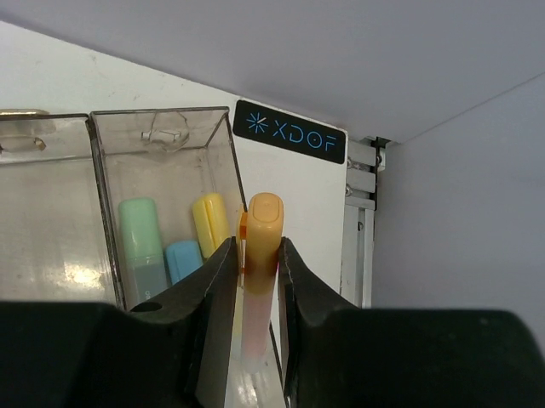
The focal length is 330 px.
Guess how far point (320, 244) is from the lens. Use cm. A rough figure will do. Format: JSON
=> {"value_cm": 30}
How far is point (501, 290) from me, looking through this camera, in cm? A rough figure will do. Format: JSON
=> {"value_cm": 23}
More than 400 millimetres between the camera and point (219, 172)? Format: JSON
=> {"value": false}
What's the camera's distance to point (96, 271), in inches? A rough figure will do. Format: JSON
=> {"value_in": 9}
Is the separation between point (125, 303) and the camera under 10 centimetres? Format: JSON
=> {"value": false}
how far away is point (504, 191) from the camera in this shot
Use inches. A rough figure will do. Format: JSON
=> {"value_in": 10}
